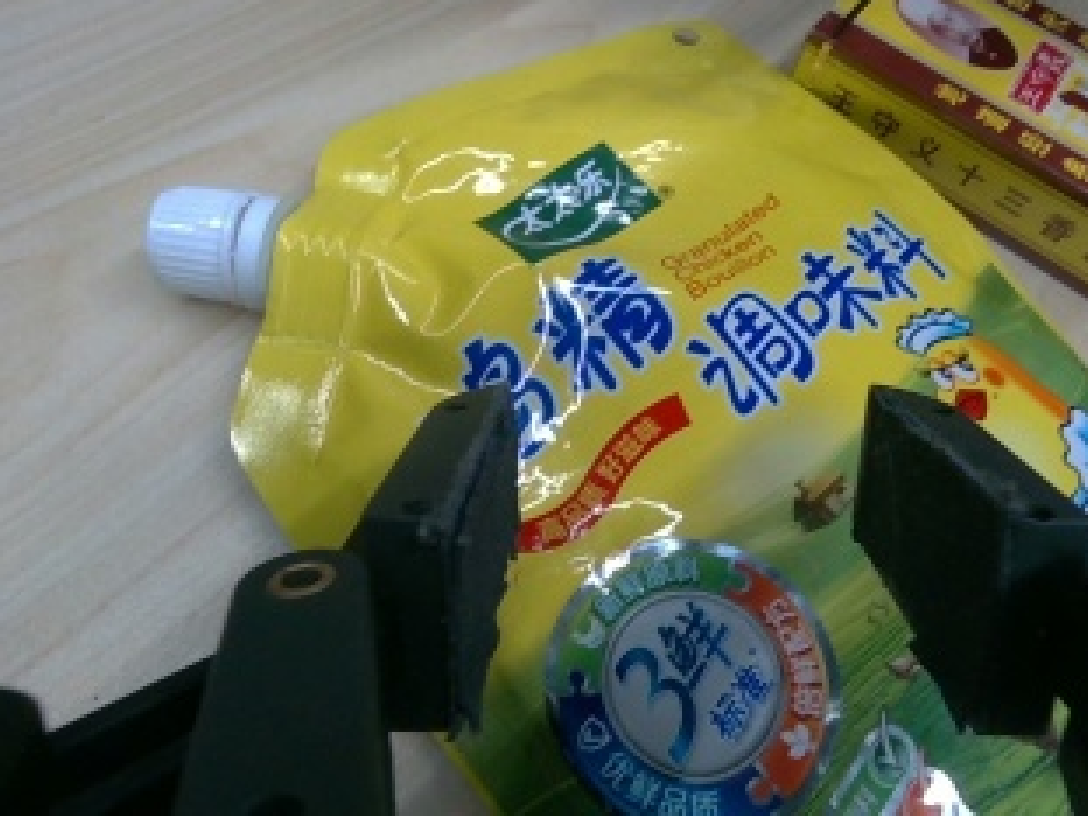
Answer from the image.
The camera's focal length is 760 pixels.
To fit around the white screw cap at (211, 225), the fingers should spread 21 mm.
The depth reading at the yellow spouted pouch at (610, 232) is 146 mm.
